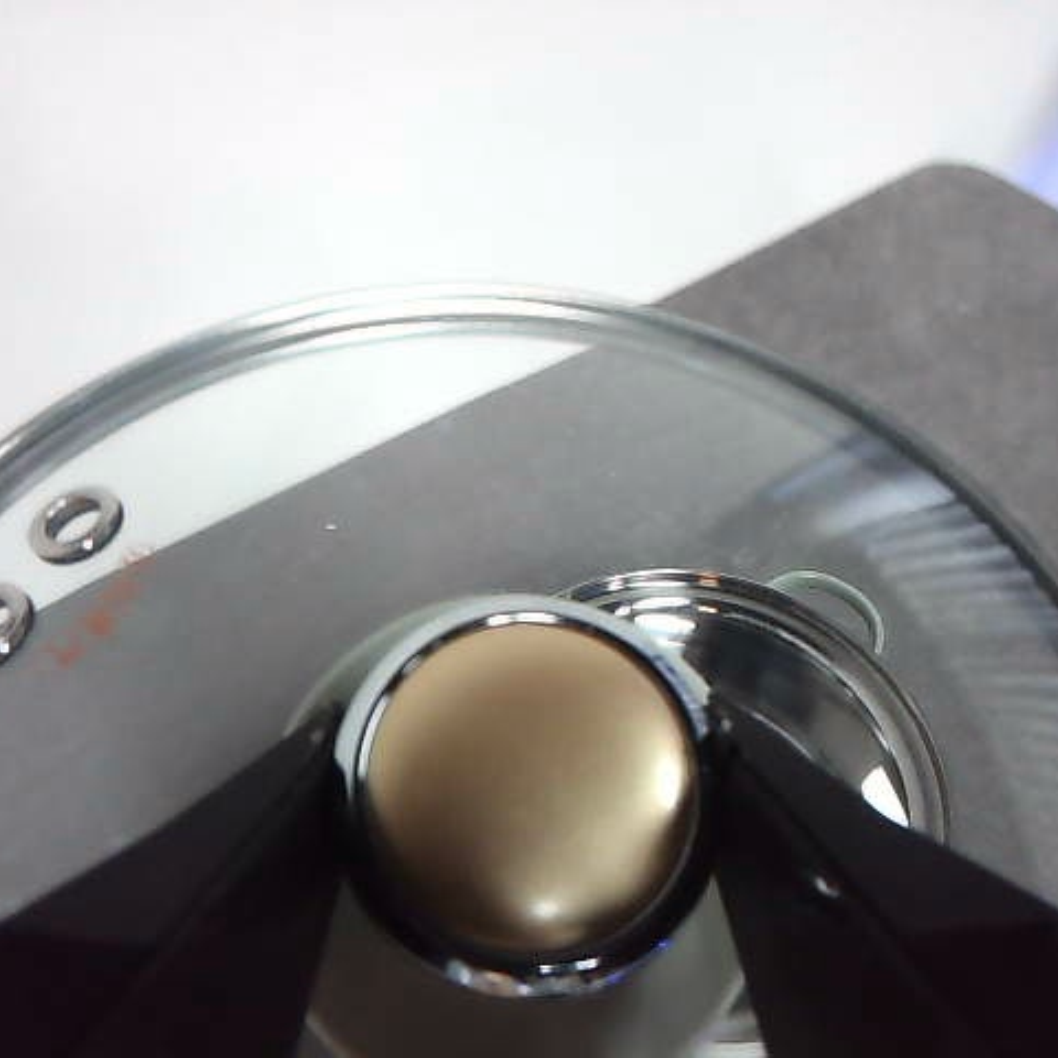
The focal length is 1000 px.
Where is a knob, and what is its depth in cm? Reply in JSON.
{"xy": [527, 807], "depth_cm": 10.3}
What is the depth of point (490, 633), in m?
0.114
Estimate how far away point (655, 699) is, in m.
0.111
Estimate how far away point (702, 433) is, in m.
0.787
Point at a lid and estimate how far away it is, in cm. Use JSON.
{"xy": [199, 441], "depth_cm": 70.9}
